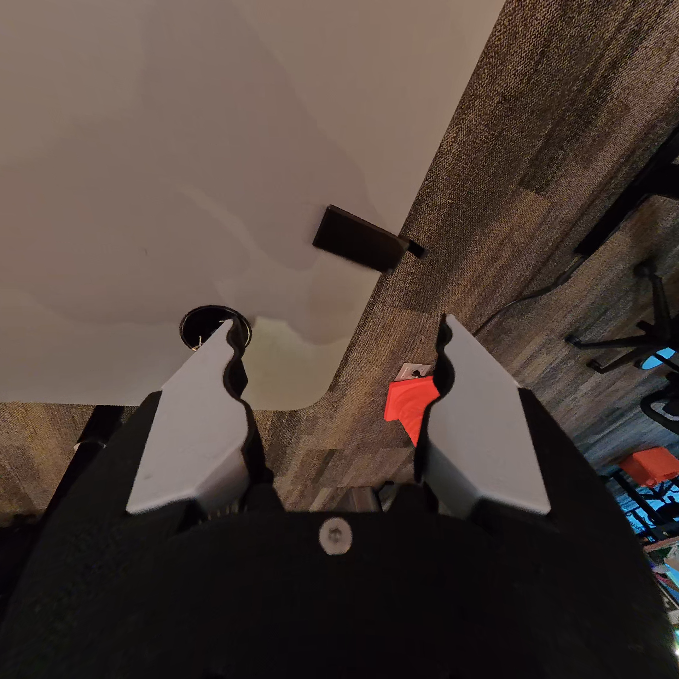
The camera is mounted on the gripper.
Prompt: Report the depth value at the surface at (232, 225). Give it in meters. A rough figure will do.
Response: The depth is 0.15 meters.

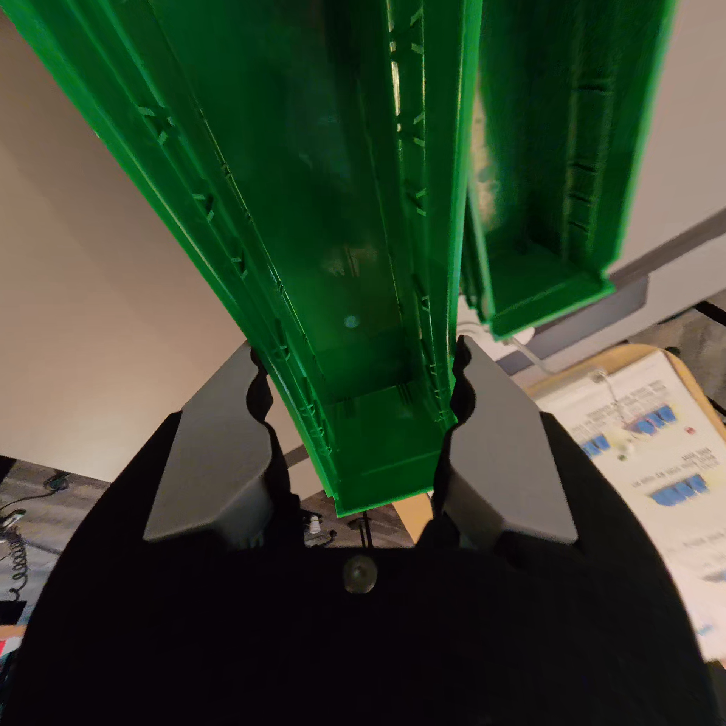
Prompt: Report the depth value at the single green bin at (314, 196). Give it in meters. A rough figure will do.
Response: The depth is 0.18 meters.

